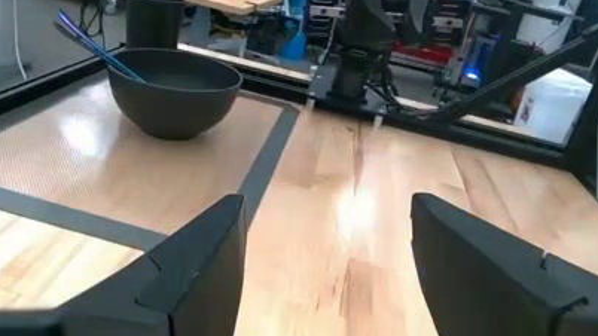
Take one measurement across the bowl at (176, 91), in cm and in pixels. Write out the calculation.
Real size ≈ 13.1 cm
Edges: (112, 93), (237, 93)
Size in the image = 237 - 112 = 125 px
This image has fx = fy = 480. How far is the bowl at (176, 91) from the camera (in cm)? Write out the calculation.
Depth = focal length × real size / size in the image = 480 × 13.1 / 125 = 50.3 cm
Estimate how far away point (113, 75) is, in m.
0.500
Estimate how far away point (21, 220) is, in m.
0.362
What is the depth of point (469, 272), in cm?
7.9
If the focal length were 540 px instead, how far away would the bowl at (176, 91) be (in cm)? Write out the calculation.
Depth = focal length × real size / size in the image = 540 × 13.1 / 125 = 56.6 cm
